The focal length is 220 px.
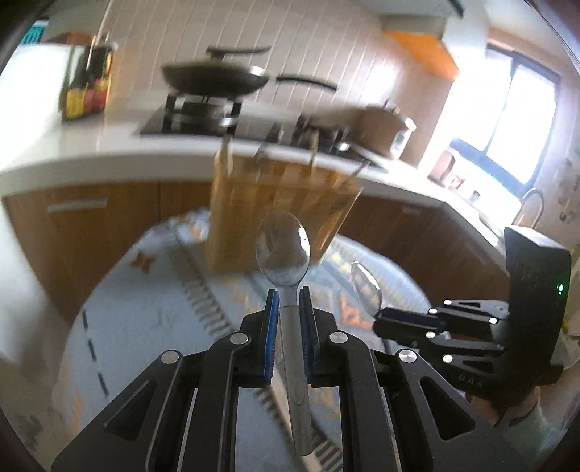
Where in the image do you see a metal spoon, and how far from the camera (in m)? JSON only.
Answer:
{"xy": [283, 247], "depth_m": 0.126}

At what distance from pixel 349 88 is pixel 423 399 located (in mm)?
1220

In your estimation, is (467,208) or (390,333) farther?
(467,208)

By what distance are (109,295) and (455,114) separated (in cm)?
183.3

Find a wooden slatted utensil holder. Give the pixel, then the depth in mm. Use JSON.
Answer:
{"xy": [246, 203], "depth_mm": 237}

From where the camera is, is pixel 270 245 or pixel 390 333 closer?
pixel 270 245

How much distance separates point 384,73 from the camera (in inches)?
35.15

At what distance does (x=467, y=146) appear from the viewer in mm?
1099

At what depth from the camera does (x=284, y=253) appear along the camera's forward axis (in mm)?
124

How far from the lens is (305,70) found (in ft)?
2.544

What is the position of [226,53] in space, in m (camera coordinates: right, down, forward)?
(-0.175, -0.512, 0.432)

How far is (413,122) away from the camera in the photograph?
46.51 inches

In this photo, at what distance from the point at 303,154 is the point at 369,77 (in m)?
0.872

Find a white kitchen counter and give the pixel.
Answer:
(91, 153)

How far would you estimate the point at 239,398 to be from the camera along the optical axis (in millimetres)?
179

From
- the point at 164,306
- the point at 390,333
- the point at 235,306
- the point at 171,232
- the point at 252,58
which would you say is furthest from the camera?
the point at 252,58

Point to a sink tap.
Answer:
(541,203)

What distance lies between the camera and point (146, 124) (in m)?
0.382

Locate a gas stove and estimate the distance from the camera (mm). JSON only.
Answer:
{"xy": [202, 116], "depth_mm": 487}

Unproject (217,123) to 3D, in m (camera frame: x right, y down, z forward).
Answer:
(-0.185, -0.298, 0.493)

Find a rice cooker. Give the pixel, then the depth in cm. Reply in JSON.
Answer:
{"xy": [392, 131], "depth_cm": 88.7}

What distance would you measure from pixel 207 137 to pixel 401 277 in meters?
0.488

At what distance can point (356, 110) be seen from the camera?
1.014 meters
